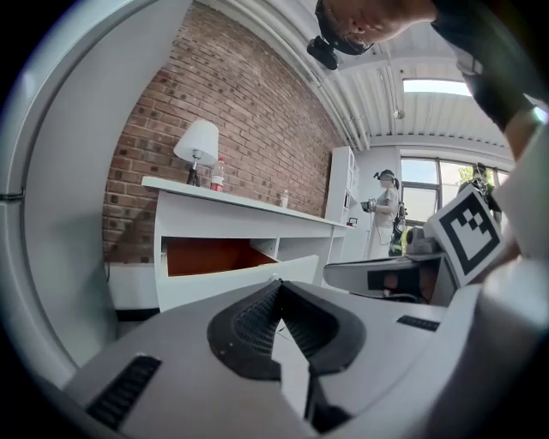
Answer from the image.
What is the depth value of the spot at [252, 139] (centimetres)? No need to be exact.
Depth: 87 centimetres.
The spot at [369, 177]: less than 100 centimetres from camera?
Nope
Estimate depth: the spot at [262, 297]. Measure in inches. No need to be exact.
It's 3 inches away.
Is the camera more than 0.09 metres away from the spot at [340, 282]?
Yep
